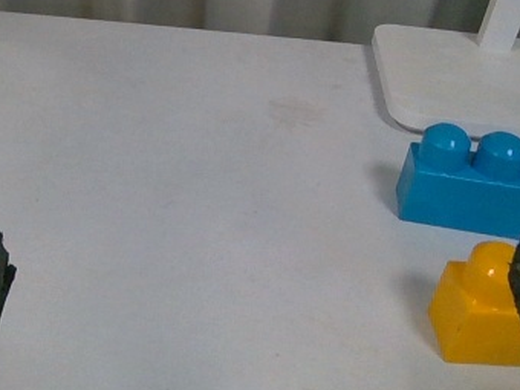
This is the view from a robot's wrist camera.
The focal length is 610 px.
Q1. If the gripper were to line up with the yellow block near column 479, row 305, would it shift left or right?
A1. right

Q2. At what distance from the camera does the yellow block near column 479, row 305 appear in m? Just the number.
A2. 0.278

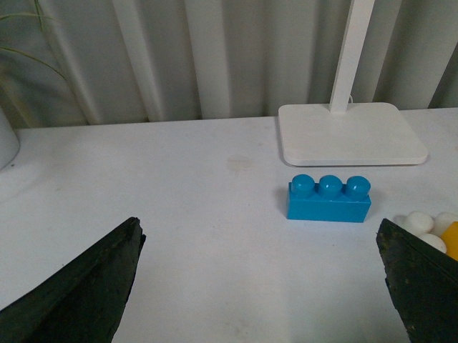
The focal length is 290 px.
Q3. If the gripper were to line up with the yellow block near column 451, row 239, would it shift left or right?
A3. right

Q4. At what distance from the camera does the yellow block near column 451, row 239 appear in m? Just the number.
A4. 0.304

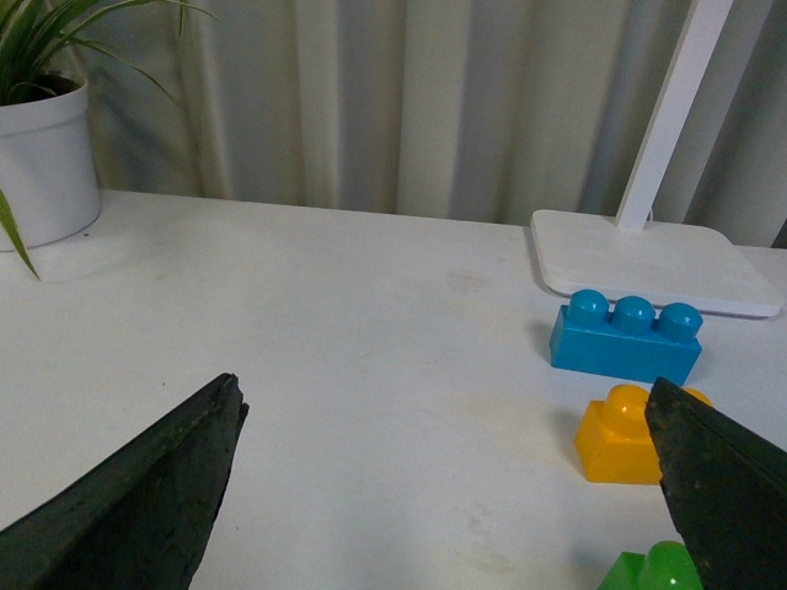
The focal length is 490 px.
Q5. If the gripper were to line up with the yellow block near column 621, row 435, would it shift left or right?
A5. right

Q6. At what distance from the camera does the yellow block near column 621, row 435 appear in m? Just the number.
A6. 0.276

